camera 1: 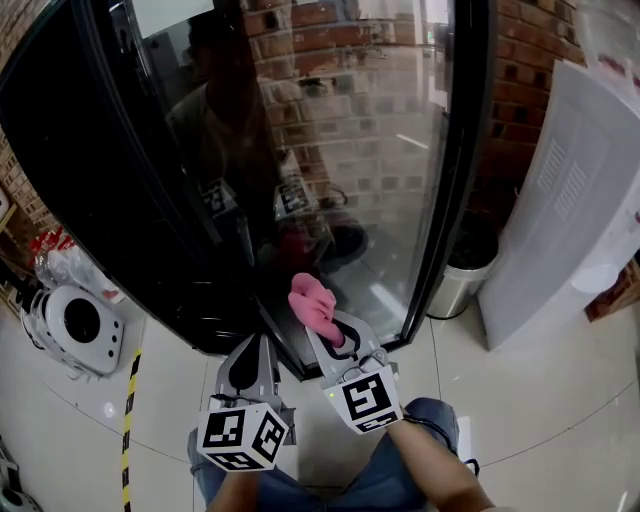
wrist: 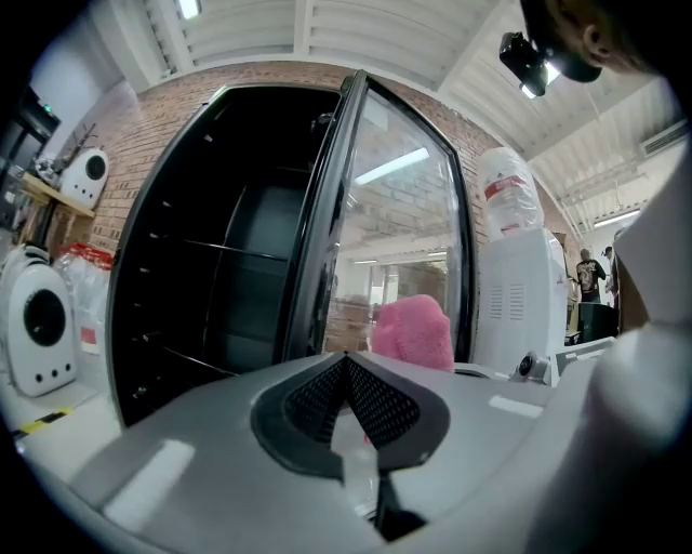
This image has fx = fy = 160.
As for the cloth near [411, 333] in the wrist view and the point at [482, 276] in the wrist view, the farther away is the point at [482, 276] in the wrist view.
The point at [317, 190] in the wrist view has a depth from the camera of 14 cm.
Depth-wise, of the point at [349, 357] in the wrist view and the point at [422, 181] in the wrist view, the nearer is the point at [349, 357] in the wrist view.
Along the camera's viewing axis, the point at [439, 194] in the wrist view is 33 cm out.
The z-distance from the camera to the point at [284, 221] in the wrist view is 51 cm.
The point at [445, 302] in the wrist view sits 29 cm from the camera.
